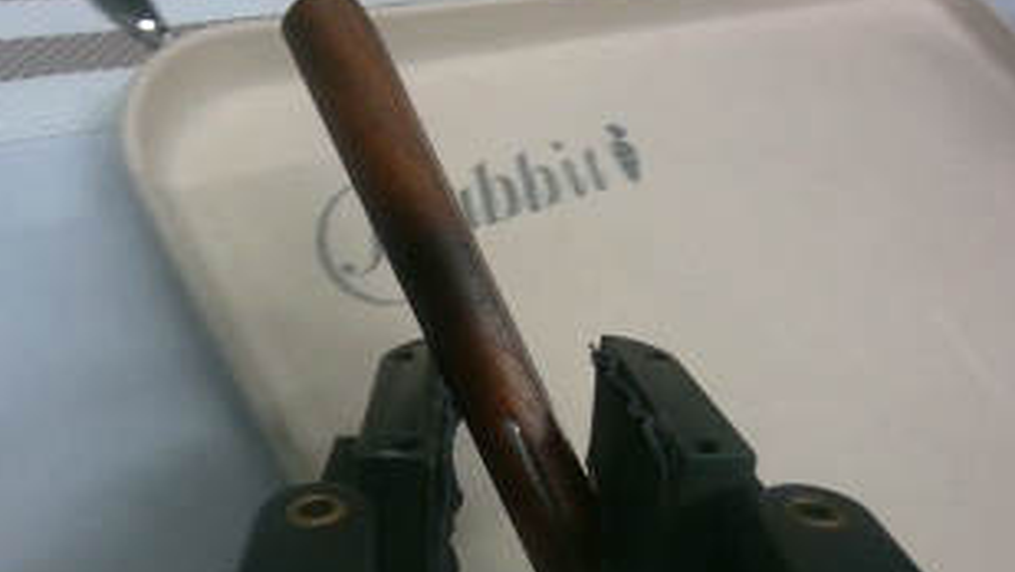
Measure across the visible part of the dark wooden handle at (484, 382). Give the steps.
True span ≈ 1.0 cm
Endpoints: (454, 397), (529, 362)
Apparent span = √((529 − 454)² + (397 − 362)²) = 83 px
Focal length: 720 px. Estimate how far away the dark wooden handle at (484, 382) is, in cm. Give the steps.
Distance from the camera = focal length × true span / apparent span = 720 × 1.0 / 83 = 8.7 cm
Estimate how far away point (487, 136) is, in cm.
17.8
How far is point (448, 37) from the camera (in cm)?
18.2
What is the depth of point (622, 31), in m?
0.22
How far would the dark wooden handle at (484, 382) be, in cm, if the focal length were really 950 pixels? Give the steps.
Distance from the camera = focal length × true span / apparent span = 950 × 1.0 / 83 = 11.4 cm
